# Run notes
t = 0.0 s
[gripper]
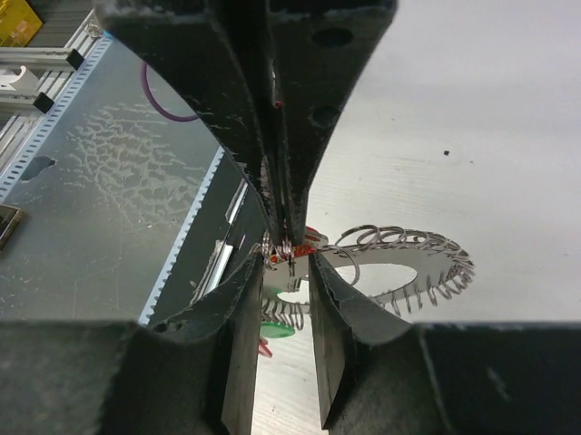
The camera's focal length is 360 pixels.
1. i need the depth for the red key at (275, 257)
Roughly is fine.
About 158 millimetres from the camera.
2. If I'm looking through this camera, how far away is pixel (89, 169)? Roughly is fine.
That's 533 millimetres.
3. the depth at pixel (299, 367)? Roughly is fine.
345 millimetres, roughly.
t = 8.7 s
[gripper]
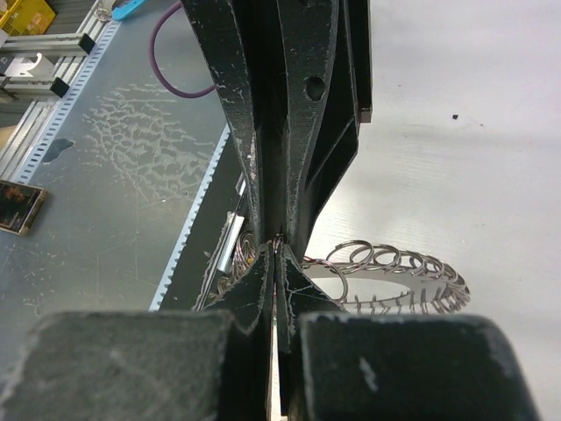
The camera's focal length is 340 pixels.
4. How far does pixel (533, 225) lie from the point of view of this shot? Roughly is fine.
319 millimetres, roughly.
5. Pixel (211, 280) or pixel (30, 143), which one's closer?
Closer: pixel (211, 280)
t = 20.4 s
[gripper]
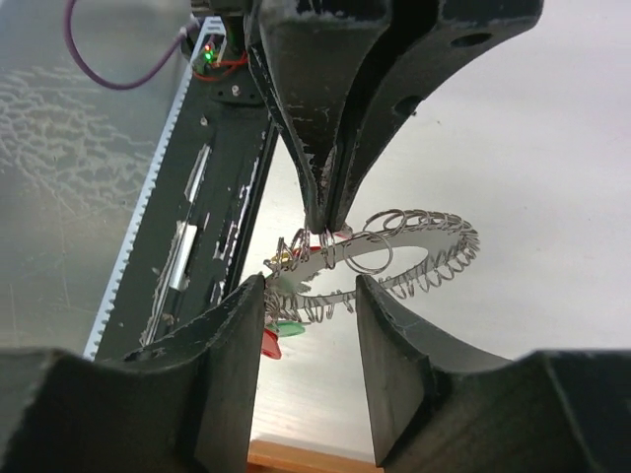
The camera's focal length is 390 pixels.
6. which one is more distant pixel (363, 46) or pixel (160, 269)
The farther one is pixel (160, 269).
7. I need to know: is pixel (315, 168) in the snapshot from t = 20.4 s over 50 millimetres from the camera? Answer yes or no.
Yes.
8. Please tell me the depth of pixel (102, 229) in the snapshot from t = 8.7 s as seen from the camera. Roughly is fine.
I'd say 476 millimetres.
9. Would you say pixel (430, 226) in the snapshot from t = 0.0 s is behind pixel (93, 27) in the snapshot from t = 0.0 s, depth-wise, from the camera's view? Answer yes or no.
No.
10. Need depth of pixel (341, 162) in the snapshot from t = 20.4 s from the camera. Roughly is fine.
It's about 126 millimetres away.
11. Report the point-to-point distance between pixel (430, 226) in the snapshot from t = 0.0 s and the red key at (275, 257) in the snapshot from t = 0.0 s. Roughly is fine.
I'd say 264 millimetres.
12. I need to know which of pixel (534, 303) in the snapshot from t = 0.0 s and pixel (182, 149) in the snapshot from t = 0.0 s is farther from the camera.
Pixel (182, 149) in the snapshot from t = 0.0 s is the more distant one.
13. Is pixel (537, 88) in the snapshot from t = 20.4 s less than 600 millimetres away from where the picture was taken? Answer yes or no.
Yes.
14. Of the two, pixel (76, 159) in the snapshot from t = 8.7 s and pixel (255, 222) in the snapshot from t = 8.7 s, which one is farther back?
That would be pixel (76, 159) in the snapshot from t = 8.7 s.
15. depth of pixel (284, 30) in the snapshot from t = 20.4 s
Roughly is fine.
Looks like 62 millimetres.
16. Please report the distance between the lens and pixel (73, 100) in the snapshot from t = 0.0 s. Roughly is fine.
I'd estimate 622 millimetres.
